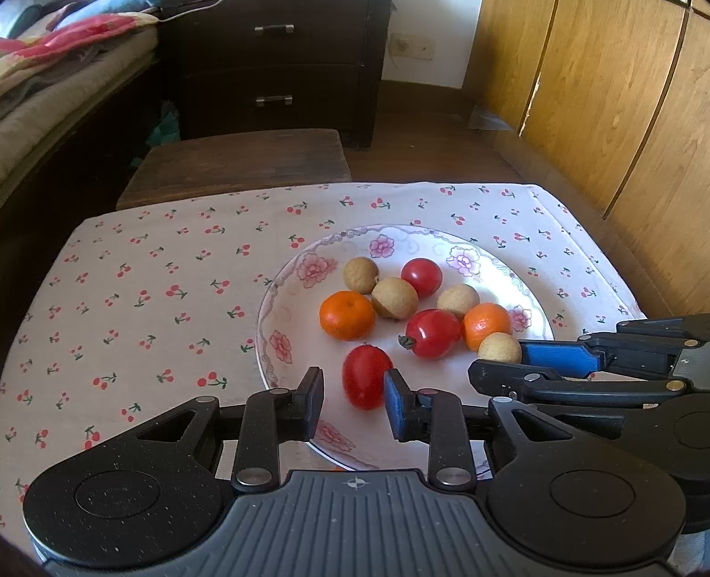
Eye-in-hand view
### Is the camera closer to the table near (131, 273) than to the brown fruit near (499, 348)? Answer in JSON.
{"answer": false}

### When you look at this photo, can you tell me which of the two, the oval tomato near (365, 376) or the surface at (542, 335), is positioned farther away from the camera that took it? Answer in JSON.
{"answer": "surface at (542, 335)"}

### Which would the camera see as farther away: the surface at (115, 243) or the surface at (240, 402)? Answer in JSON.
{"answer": "surface at (115, 243)"}

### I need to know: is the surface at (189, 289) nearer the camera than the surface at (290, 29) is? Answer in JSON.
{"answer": true}

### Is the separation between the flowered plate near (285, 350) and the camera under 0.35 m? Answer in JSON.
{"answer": true}

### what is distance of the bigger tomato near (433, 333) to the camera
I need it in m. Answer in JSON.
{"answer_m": 0.191}

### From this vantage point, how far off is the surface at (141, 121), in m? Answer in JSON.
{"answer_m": 0.528}

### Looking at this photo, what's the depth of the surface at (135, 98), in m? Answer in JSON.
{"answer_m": 0.487}

